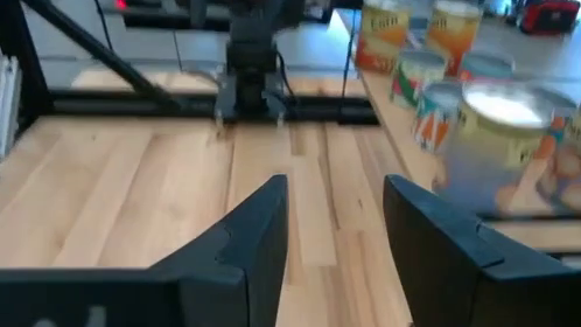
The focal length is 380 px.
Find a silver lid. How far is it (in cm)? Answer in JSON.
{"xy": [506, 103], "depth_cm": 30.8}
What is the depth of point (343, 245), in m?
0.472
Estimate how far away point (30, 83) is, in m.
0.612
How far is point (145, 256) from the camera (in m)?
0.433
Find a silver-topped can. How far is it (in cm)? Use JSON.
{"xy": [492, 143], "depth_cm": 28.3}
